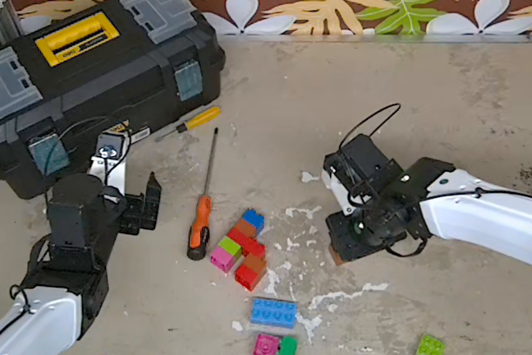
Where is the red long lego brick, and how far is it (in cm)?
(249, 244), 92.3 cm
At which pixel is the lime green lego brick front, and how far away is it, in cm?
(431, 351), 83.7 cm
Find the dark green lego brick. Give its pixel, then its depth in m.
(289, 345), 0.840 m
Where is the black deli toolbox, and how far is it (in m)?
(56, 99), 0.903 m
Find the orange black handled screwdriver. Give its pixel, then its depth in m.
(199, 237), 0.928 m
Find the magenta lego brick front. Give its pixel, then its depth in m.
(265, 348), 0.835 m
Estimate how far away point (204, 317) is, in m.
0.882
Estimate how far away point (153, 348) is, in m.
0.860
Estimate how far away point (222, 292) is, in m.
0.906
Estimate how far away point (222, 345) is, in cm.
85.7
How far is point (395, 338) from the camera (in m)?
0.863
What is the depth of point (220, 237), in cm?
94.2
